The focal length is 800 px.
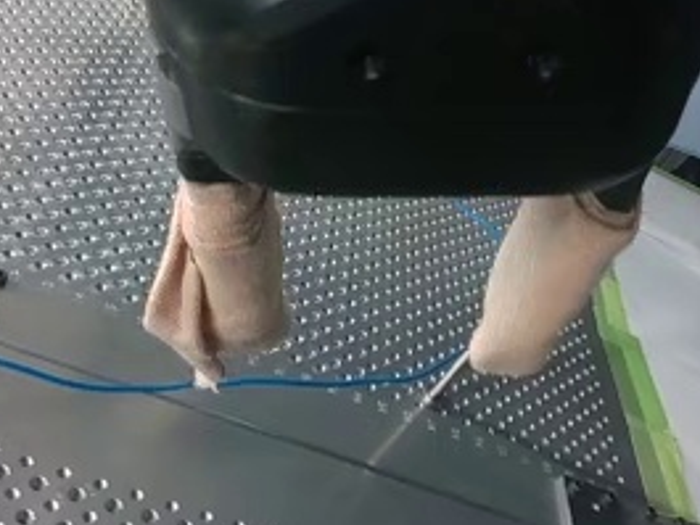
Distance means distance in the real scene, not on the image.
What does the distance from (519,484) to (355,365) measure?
0.474 feet

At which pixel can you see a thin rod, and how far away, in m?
[447, 378], 0.583 m

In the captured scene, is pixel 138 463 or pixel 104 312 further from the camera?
pixel 104 312

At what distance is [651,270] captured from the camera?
933mm

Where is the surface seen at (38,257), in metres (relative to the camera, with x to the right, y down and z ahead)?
(-0.202, -0.003, 0.520)

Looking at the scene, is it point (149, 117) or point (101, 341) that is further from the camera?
point (149, 117)

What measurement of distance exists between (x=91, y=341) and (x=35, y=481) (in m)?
0.099

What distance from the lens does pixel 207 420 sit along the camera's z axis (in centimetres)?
49.0

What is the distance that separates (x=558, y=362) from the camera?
2.317 ft

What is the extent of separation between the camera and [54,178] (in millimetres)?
578

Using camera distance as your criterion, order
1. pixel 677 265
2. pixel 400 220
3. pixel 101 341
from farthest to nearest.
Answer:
pixel 677 265 → pixel 400 220 → pixel 101 341

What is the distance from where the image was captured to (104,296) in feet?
1.712

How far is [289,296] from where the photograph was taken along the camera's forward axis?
60.2cm

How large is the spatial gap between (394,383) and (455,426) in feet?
0.178

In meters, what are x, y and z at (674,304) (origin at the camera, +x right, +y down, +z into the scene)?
(0.363, 0.047, 0.900)

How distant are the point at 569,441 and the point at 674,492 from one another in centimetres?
10.1

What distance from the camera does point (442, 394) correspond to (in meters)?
0.606

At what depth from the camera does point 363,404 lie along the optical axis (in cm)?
56.0
